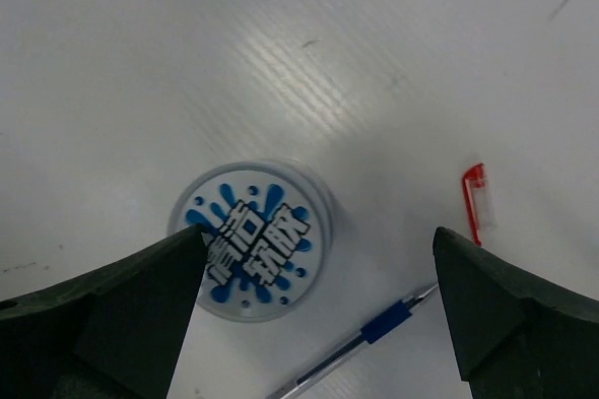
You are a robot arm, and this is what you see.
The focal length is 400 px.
Lining my fingers up with the round blue-and-white tape roll @ <255, 255> takes a sideways move of 24 mm to the left.
Relative to the jaws, the side-to-side position of the blue pen @ <345, 356> is 13 mm to the right.
